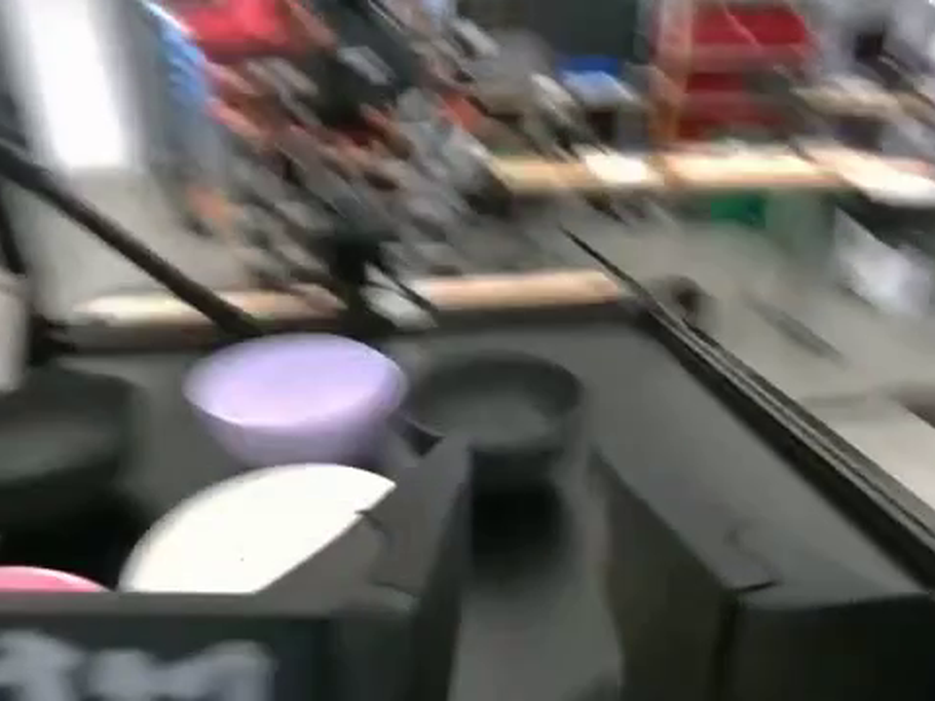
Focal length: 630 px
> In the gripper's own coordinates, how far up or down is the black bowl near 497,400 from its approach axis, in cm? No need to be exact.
down: 17 cm
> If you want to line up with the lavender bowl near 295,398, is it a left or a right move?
left
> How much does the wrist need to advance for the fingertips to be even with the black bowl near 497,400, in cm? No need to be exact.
40 cm
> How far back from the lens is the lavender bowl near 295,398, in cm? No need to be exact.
53 cm
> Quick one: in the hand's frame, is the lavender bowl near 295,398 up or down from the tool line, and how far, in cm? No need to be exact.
down: 16 cm
